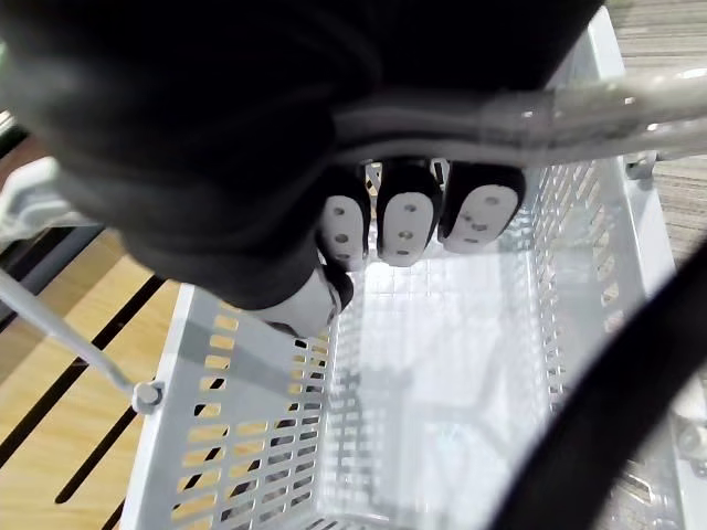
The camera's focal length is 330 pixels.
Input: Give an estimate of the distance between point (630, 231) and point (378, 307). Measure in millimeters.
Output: 244 mm.
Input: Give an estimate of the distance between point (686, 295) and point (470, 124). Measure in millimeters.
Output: 65 mm.
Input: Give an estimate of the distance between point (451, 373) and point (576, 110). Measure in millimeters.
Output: 295 mm.
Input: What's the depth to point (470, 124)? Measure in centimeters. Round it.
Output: 6 cm.
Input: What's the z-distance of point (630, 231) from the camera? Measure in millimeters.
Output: 141 mm.
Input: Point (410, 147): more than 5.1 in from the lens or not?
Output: No.
